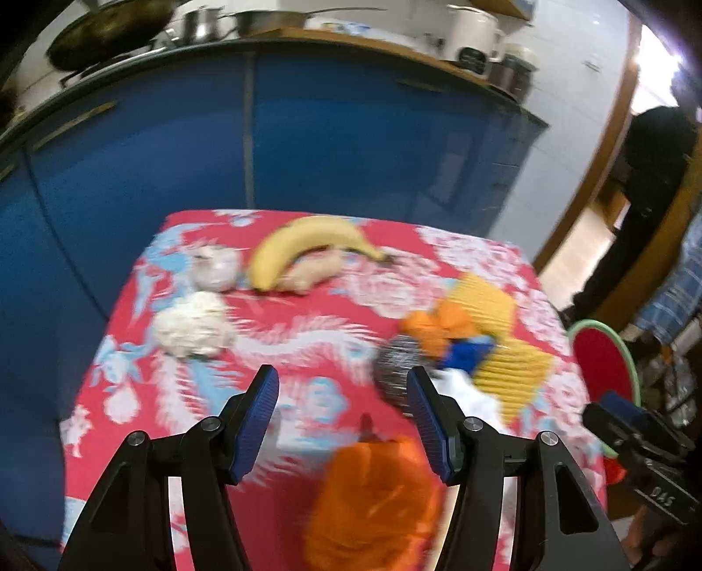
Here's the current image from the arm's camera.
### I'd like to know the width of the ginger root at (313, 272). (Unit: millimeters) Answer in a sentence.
The real width of the ginger root at (313, 272) is roughly 34 mm.

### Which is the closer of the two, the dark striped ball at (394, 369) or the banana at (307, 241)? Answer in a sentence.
From the camera's viewpoint, the closer of the dark striped ball at (394, 369) and the banana at (307, 241) is the dark striped ball.

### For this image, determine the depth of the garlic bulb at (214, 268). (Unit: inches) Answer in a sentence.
The z-distance from the camera to the garlic bulb at (214, 268) is 9.1 in.

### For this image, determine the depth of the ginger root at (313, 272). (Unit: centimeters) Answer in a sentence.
The camera is separated from the ginger root at (313, 272) by 26.2 cm.

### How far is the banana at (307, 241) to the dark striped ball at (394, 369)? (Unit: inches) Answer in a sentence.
The distance separating the banana at (307, 241) and the dark striped ball at (394, 369) is roughly 6.5 in.

